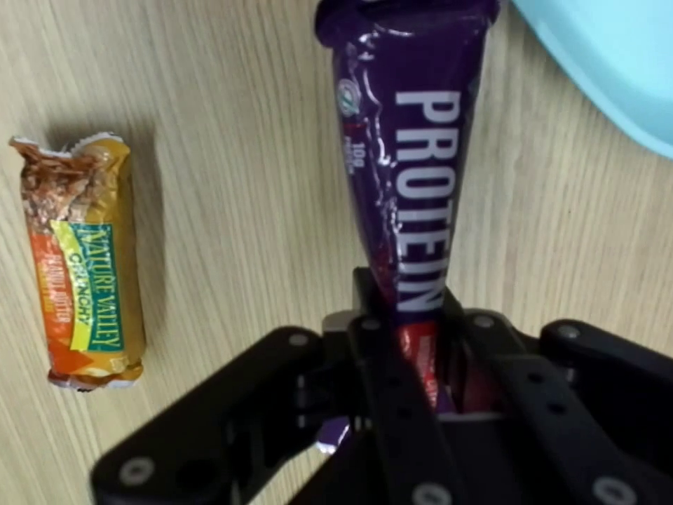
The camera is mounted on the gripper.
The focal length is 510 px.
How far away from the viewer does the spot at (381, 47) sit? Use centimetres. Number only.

11.0

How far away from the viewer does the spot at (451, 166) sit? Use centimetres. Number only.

12.2

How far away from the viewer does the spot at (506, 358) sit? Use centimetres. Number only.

10.8

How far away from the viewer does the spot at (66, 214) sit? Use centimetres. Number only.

20.0

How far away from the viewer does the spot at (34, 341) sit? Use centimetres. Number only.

26.4

